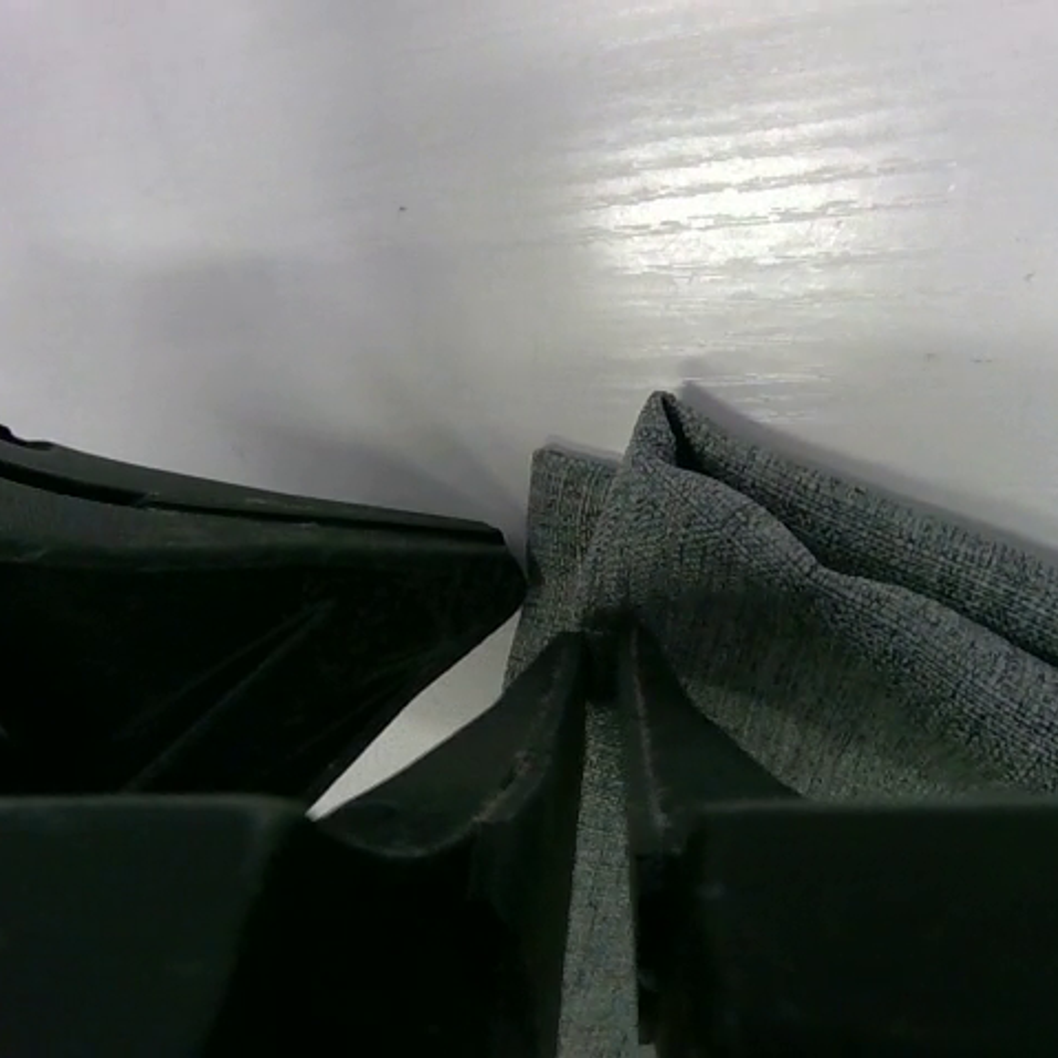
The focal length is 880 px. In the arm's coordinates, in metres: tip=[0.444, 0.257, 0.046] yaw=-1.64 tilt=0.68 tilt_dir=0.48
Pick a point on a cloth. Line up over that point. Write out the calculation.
Cloth: pixel (886, 650)
Spot straight below the gripper: (603, 649)
Gap right in the image ≈ 0.047 m
Gap up in the image ≈ 0.008 m
Image right, in the arm's axes = (cos(yaw), sin(yaw)) = (cos(-1.64), sin(-1.64)) = (-0.069, -0.998)
Image up, in the arm's axes = (-sin(yaw), cos(yaw)) = (0.998, -0.069)
Move = gap right × image right + gap up × image up = 0.047 × (-0.069, -0.998) + 0.008 × (0.998, -0.069) = (0.005, -0.047) m
Target = tip + move = (0.444, 0.257) + (0.005, -0.047) = (0.449, 0.210) m
Distance to move = √(0.005² + (-0.047)²) = 0.047 m
Lined up to begin with (within 0.02 m)? 0.047 ≥ 0.02, so no
